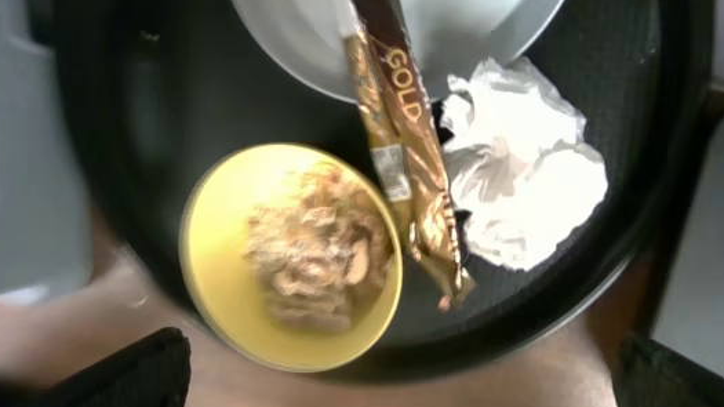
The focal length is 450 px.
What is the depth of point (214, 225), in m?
0.25
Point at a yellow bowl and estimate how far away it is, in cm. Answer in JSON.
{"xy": [211, 273], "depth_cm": 25.7}
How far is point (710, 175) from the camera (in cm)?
22.4
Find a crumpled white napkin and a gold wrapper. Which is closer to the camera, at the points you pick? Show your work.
Crumpled white napkin: at (520, 164), depth ≈ 20.0 cm
Gold wrapper: at (403, 149), depth ≈ 22.0 cm
Depths: 20.0 < 22.0
Closer: crumpled white napkin
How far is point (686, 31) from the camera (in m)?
0.20
